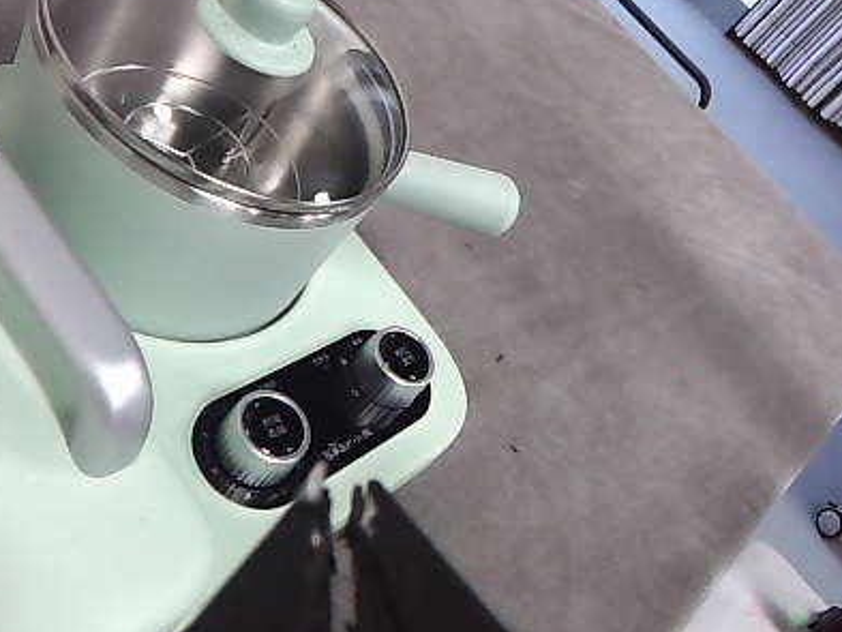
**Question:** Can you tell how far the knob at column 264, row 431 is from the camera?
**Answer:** around 37.8 centimetres

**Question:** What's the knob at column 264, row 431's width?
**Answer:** around 3.3 centimetres

